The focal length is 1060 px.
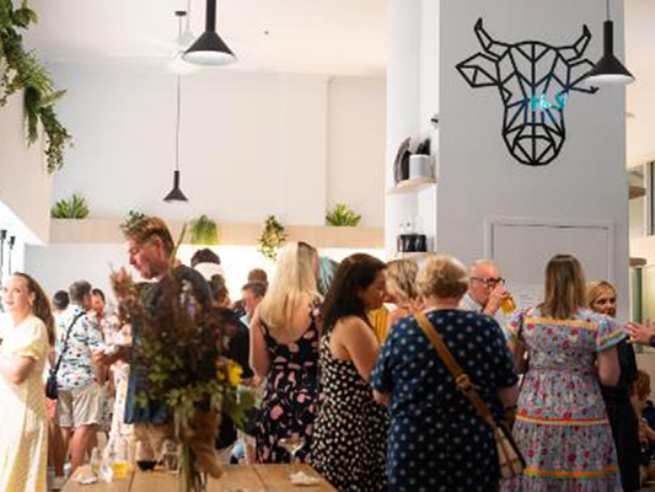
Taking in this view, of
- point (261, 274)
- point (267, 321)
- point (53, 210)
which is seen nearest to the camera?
point (267, 321)

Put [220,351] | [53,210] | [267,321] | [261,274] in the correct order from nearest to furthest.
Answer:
[220,351] → [267,321] → [261,274] → [53,210]

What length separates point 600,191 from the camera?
24.6 feet

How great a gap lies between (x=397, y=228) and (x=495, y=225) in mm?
1186

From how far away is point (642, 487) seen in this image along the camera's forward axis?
247 inches

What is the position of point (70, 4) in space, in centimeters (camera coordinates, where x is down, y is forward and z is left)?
(-276, 1218, 293)

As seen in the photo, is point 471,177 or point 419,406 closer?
point 419,406

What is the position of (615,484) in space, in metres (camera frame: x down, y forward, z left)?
(1.04, 4.60, -1.26)

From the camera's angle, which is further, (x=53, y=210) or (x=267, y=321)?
(x=53, y=210)

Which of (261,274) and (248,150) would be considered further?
(248,150)

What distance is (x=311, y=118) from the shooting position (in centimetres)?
1578

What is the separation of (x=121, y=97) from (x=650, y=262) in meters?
7.84

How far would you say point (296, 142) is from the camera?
51.5 ft

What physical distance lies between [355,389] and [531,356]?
3.38 feet

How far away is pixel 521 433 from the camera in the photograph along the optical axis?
15.4ft

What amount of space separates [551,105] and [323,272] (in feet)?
8.07

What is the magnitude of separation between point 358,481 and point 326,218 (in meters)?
11.7

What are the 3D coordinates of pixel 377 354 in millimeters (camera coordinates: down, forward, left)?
(393, 3816, -182)

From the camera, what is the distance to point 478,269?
5637 millimetres

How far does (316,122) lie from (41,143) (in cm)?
537

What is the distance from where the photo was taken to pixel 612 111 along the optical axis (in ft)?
24.8

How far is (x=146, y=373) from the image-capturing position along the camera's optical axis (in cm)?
265

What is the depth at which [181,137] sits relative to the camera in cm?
1551
